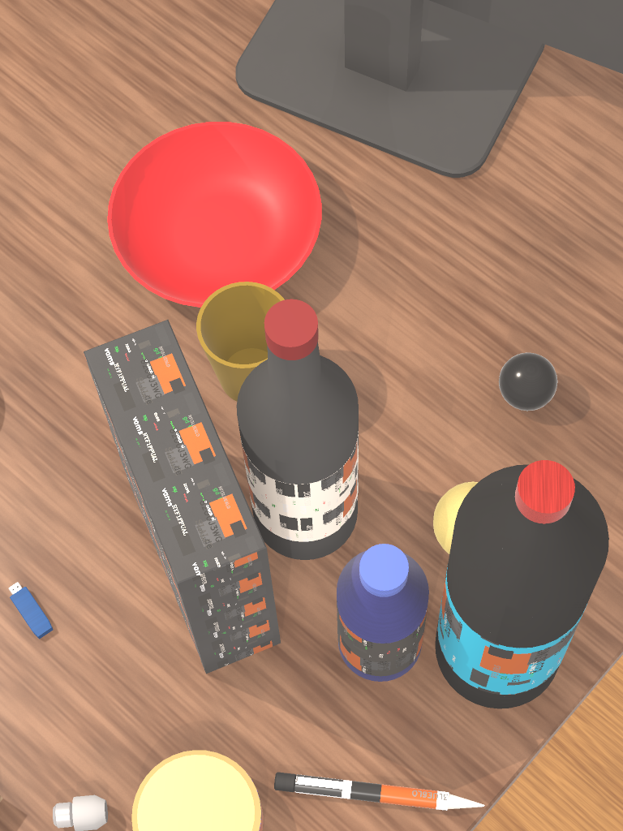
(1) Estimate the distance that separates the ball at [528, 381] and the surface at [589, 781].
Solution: about 97 centimeters
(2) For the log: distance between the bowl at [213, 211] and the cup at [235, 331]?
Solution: about 12 centimeters
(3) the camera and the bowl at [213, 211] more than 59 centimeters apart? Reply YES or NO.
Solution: YES
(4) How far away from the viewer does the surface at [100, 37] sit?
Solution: about 136 centimeters
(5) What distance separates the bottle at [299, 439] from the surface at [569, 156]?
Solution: about 44 centimeters
